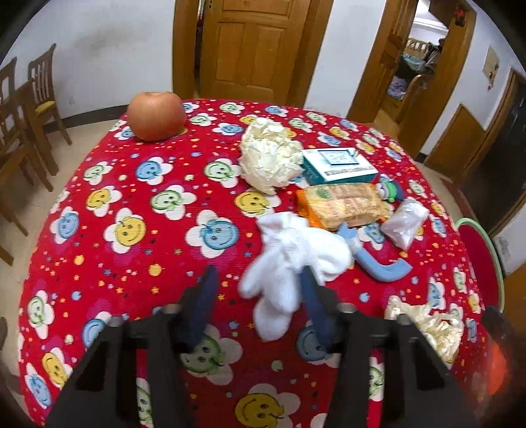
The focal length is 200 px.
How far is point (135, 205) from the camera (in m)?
0.151
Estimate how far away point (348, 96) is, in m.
1.204
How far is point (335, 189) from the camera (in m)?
0.172
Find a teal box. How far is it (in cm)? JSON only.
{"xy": [339, 165], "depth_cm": 19.5}
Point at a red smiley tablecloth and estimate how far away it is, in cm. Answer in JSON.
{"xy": [131, 204], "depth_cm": 15.1}
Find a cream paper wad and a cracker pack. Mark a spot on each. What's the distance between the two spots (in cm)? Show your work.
Cream paper wad: at (268, 155), depth ≈ 16.2 cm
Cracker pack: at (342, 204), depth ≈ 16.0 cm
Difference across the image ≈ 7.4 cm
Depth difference = 16.2 - 16.0 = 0.2 cm
Distance = sqrt(difference across the image^2 + depth difference^2) = sqrt(7.4^2 + 0.2^2) = 7.4 cm
